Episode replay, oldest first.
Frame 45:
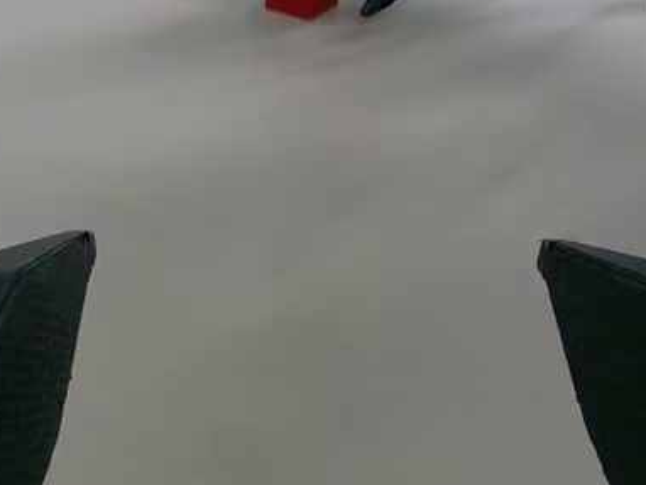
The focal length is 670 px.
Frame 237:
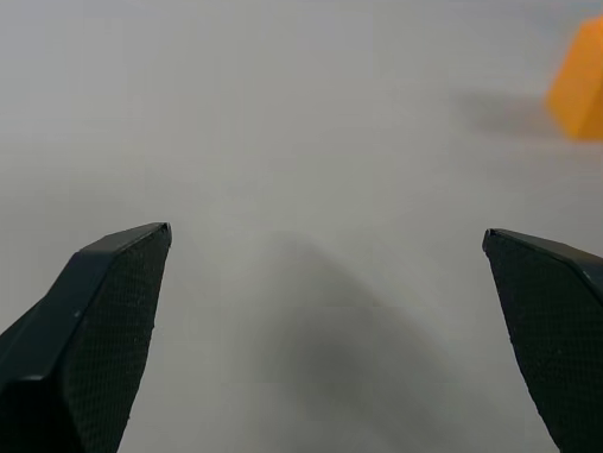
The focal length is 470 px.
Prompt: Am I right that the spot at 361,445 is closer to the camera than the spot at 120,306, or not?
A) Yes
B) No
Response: B

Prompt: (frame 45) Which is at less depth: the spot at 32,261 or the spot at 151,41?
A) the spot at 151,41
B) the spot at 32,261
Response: B

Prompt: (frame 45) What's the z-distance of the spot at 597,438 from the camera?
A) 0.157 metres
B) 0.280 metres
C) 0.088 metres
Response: C

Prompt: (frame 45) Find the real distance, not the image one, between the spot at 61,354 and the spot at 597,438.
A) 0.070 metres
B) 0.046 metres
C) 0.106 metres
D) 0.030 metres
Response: A

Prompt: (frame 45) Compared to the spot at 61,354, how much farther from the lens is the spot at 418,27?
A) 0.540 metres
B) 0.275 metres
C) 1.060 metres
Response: B

